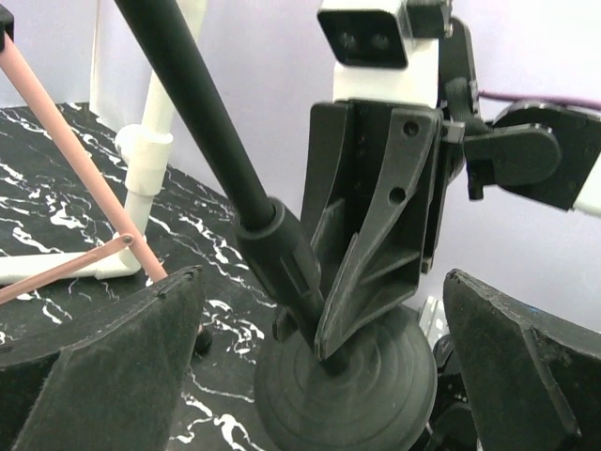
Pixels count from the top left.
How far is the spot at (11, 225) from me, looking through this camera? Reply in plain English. Relative to the camera, the spot at (11, 225) sits at a depth of 0.481 m.
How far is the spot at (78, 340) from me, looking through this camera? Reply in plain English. Relative to the camera, the spot at (78, 340) sits at a depth of 0.085 m.
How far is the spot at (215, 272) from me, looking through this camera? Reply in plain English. Relative to the camera, the spot at (215, 272) sits at a depth of 0.534 m.
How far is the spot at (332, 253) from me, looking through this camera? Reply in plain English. Relative to the camera, the spot at (332, 253) sits at a depth of 0.213 m.
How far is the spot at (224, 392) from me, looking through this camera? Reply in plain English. Relative to the camera, the spot at (224, 392) sits at a depth of 0.394 m.
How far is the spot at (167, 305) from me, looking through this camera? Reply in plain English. Relative to the camera, the spot at (167, 305) sits at a depth of 0.120 m.
